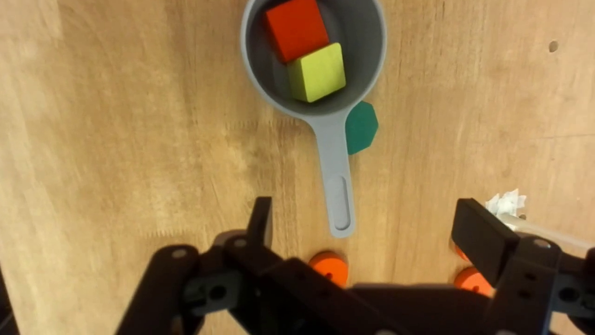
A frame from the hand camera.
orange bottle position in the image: Orange bottle not visible.
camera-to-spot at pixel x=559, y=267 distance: 10.7 cm.
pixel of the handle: x=334, y=169
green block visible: True.
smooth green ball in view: False.
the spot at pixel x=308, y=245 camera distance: 29.5 cm.
